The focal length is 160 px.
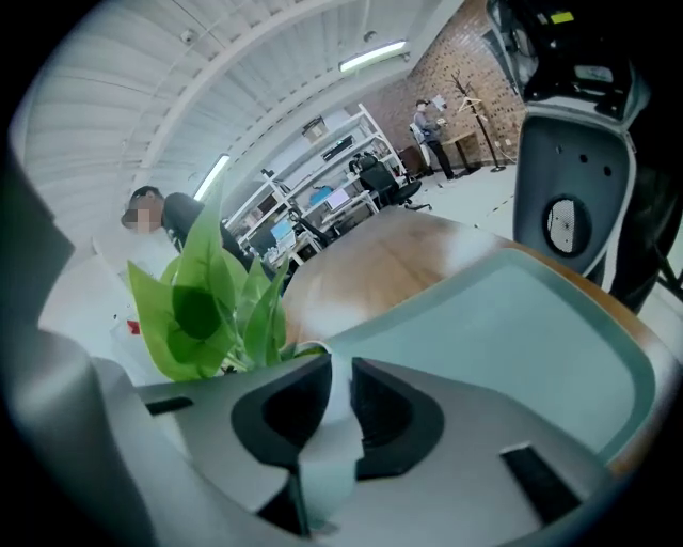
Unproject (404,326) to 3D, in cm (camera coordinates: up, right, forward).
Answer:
(-7.5, 8.6, 20.3)

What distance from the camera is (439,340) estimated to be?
158 millimetres

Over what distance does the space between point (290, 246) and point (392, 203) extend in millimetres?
1524

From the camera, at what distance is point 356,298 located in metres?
0.325

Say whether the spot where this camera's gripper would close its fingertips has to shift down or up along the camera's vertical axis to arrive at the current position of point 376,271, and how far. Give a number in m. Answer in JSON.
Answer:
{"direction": "up", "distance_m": 0.051}

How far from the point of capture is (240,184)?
289.7 cm

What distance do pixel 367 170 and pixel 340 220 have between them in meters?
0.872

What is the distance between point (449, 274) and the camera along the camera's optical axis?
22.0cm

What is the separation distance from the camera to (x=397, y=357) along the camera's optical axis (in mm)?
175

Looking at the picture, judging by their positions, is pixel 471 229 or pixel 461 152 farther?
pixel 461 152

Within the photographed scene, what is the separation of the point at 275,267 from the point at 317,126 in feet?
7.636

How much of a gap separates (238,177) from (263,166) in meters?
0.581

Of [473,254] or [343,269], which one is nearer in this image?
[473,254]

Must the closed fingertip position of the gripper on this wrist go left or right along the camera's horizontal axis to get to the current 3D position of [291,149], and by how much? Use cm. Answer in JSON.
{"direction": "left", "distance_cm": 155.5}

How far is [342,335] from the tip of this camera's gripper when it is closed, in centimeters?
15.1

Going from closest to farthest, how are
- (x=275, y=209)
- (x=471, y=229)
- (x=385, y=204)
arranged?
1. (x=471, y=229)
2. (x=385, y=204)
3. (x=275, y=209)

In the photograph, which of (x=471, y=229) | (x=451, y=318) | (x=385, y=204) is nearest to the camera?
(x=451, y=318)

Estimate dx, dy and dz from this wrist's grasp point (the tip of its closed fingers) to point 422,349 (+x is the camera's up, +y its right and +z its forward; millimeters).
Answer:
(-37, 99, 56)

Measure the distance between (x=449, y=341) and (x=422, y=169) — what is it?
5.771 metres

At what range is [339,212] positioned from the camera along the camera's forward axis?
7.439 feet

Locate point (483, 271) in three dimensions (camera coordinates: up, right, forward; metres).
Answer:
(-0.001, 0.187, 0.171)

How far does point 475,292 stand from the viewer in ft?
0.547

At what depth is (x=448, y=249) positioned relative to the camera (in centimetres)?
26.1

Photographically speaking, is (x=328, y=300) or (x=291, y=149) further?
(x=291, y=149)

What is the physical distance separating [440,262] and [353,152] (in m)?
3.000

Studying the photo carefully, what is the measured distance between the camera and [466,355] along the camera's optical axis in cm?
12.6

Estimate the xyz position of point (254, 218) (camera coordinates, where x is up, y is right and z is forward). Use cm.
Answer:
(107.9, -178.3, 299.1)
